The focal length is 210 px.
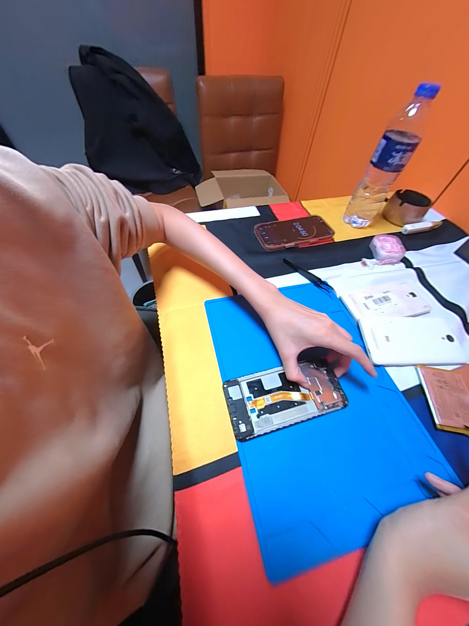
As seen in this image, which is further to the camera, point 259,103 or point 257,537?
point 259,103

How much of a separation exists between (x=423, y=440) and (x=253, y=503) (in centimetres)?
21.7

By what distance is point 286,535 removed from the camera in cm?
20.1

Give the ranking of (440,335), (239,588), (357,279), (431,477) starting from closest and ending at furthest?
1. (239,588)
2. (431,477)
3. (440,335)
4. (357,279)

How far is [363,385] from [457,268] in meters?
0.373

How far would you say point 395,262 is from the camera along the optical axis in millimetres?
431

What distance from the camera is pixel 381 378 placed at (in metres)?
0.295

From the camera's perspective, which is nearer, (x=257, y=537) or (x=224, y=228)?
(x=257, y=537)

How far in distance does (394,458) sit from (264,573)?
0.590ft

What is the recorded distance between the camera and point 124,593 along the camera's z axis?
271mm

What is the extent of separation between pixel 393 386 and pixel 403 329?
9.3 centimetres

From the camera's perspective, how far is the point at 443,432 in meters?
0.260

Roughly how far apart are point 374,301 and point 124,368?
0.418m

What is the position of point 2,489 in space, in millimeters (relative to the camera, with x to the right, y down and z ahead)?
(-169, 129, 155)

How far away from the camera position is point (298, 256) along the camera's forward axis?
44.2 centimetres

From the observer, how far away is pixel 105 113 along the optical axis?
101.5 centimetres

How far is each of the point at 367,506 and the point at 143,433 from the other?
0.313m

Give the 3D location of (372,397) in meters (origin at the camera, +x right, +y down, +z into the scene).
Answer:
(0.183, 0.113, 0.282)

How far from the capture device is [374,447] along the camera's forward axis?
251 millimetres

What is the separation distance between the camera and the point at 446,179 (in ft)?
1.725

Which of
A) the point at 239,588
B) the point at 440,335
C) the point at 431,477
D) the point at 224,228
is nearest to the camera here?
the point at 239,588

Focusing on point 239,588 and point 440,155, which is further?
point 440,155

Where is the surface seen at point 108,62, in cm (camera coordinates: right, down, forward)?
(-51.5, -101.7, 90.0)
